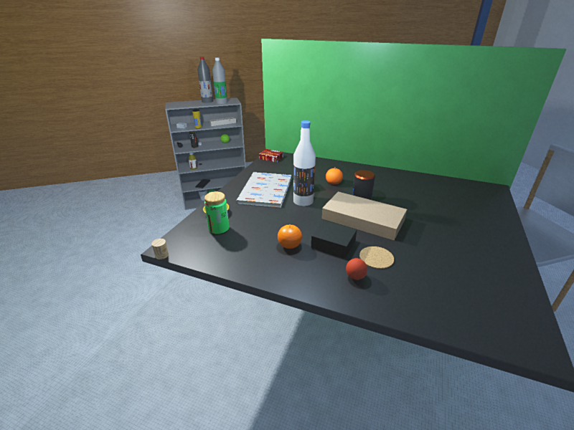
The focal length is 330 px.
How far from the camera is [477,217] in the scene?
1159 mm

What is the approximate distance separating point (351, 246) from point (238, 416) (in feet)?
3.118

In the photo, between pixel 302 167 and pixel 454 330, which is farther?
pixel 302 167

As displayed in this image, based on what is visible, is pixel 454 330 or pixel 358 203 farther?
pixel 358 203

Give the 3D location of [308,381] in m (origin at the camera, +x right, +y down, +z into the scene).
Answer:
(0.098, 0.773, 1.539)

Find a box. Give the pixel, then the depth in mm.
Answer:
[271, 155], 1572 mm

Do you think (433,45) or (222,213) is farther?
(433,45)

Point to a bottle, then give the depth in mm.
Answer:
(304,168), 1148 mm

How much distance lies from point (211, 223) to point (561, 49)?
128.5 cm

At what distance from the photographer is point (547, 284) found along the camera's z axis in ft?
6.802

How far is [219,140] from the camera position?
2791 mm

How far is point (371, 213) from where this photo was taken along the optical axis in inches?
43.15

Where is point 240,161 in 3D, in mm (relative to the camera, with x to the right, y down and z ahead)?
(-402, -458, 2842)

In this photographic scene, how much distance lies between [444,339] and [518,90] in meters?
0.984

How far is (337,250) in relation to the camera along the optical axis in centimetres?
97.3

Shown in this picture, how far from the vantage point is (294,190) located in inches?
47.96

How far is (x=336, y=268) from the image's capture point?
0.936 m

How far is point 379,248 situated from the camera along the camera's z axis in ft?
3.303

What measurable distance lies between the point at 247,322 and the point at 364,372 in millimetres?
657

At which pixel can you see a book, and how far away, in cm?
(265, 190), 129.7 cm

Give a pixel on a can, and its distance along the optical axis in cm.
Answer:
(364, 184), 118.7 cm
